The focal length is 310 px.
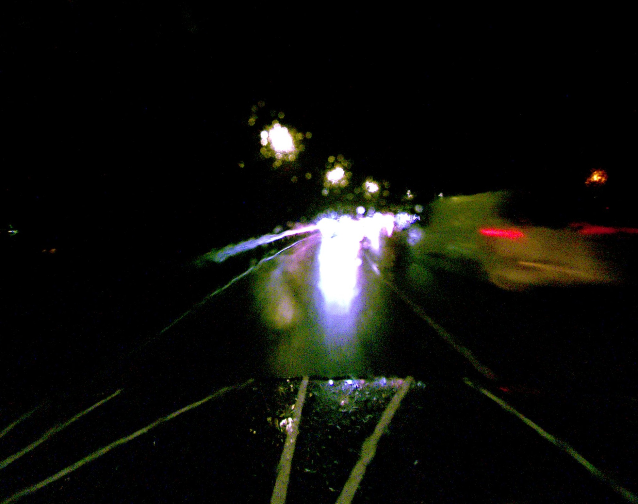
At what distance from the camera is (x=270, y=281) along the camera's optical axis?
862cm

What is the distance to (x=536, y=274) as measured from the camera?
4.12 meters

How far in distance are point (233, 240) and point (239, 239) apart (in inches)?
19.3

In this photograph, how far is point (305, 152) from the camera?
20292mm

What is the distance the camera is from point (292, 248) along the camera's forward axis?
17240 millimetres

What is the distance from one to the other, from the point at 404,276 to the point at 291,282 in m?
3.18

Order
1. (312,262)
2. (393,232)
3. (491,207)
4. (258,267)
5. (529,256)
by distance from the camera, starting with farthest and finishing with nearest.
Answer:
(393,232) > (312,262) > (258,267) > (491,207) > (529,256)

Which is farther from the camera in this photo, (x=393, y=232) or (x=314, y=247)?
(x=393, y=232)

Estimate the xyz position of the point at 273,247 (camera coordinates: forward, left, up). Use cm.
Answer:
(1735, 256, 24)

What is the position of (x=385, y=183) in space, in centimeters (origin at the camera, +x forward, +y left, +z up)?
(218, -47, 48)

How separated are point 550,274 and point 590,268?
1.32ft

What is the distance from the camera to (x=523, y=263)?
4354 mm

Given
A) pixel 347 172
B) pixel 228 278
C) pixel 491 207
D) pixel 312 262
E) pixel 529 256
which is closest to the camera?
pixel 347 172

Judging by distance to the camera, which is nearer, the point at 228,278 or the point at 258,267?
the point at 228,278

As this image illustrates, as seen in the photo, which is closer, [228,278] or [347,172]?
[347,172]

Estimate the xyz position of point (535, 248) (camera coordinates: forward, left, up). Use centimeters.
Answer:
(412, -278, 5)

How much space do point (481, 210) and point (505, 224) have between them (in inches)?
30.0

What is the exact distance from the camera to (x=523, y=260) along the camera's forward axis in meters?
4.35

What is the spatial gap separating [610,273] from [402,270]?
6.07m

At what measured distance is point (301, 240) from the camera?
2224 cm

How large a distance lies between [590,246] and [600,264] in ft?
0.81

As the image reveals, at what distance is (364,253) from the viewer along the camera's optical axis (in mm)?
14244

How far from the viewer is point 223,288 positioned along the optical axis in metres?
7.56
